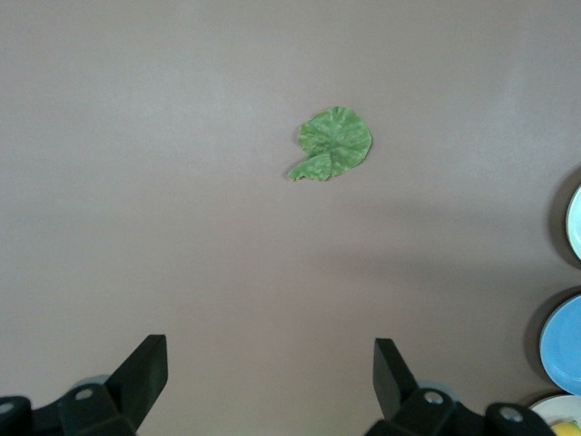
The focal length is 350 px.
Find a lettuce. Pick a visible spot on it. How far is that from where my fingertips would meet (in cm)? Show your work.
Where the fingertips would meet: pixel (271, 355), depth ≈ 16.4 cm
Lettuce: pixel (333, 144), depth ≈ 57.3 cm
Ahead = object depth - fingertip depth = 57.3 - 16.4 = 40.9 cm
Right of the fingertips ≈ 7.6 cm
Down from the fingertips ≈ -18.8 cm
Total distance = sqrt(ahead^2 + right^2 + down^2) = sqrt(40.9^2 + 7.6^2 + (-18.8)^2) = 45.7 cm
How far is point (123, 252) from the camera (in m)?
0.633
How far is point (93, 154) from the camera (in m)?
0.606
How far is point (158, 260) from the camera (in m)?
0.632
